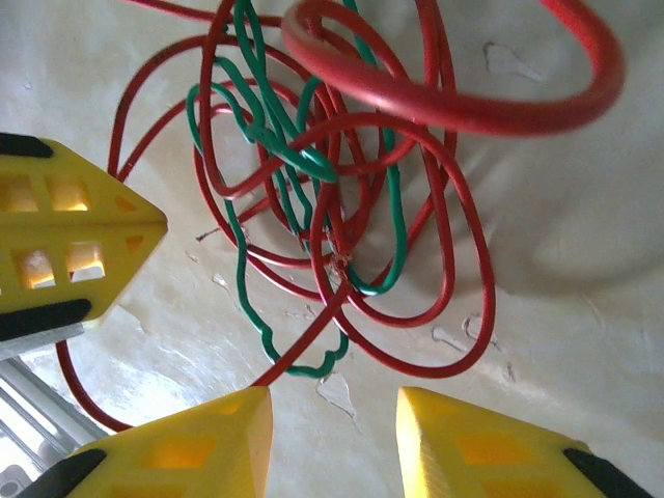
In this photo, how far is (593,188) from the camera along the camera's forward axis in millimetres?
98

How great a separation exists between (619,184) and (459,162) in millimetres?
38

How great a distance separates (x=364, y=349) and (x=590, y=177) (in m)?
0.074

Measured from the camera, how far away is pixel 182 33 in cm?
15.2

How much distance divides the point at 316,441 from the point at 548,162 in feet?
0.402

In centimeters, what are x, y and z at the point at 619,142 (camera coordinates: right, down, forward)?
(6.7, -2.6, 9.4)

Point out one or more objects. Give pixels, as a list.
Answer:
- red cable (467, 113)

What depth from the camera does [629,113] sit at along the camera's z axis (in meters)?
0.092

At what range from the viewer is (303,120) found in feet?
0.393

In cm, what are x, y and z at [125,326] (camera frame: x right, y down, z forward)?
(-10.3, 3.6, 20.2)

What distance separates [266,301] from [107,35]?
0.133 m

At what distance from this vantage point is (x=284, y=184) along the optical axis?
13.3 cm

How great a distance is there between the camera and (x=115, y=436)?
0.068 metres

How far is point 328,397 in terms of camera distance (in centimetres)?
14.7

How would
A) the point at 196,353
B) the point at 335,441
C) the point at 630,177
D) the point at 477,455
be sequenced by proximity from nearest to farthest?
the point at 477,455 → the point at 630,177 → the point at 335,441 → the point at 196,353

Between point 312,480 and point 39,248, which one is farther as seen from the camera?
point 312,480

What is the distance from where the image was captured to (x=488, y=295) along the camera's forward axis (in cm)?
11.1
